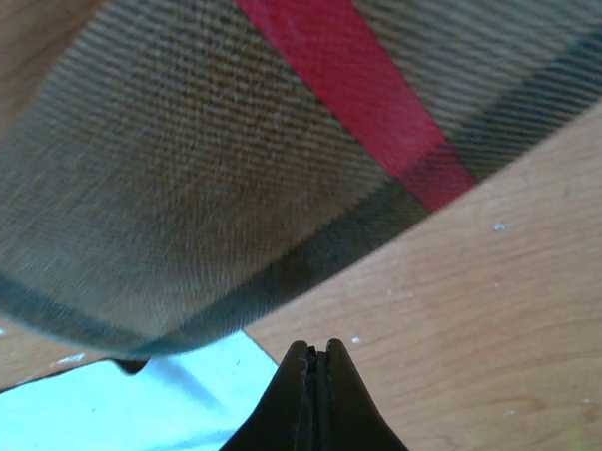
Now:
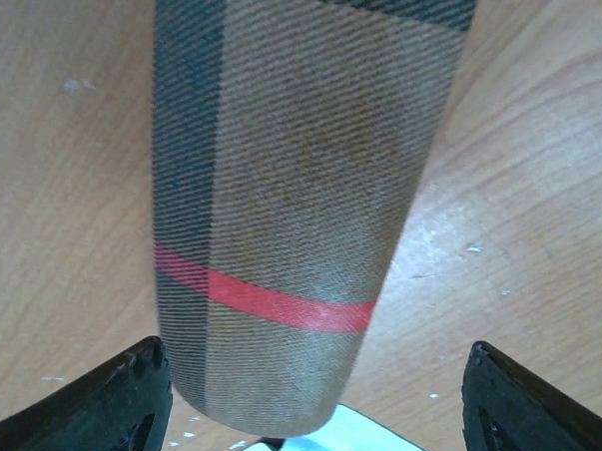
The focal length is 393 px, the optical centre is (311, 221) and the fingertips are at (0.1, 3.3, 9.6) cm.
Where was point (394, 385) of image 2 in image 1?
[317, 317]
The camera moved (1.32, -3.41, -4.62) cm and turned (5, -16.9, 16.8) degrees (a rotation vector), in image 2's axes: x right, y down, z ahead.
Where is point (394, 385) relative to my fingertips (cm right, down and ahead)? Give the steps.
Same point in image 1: (317, 317)
Lens distortion: small
With the camera's turn undone = (317, 317) rotated by (-5, 16.9, -16.8) degrees = (473, 337)
Shift in x = 473 - 394 = 79 px
Pixels from centre = 473 - 311 = 162 px
Depth = (focal length * move right - pixels from centre * move ahead) / shift = (393 * 1.32 - 162 * (-4.62)) / 79 = (518.76 - (-748.44)) / 79 = 1267.2 / 79 = 16.0 cm
Right of the camera = (x - centre x) * depth / focal length = (394 - 311) * 16.0 / 393 = 3.4 cm
Down from the camera = (y - centre y) * depth / focal length = (385 - 221) * 16.0 / 393 = 6.7 cm
Offset = (right, down, depth) - fingertips = (3.4, 6.7, 16.0) - (0.1, 3.3, 9.6) = (3.3, 3.4, 6.4) cm
Would the fingertips close on that exact spot? no
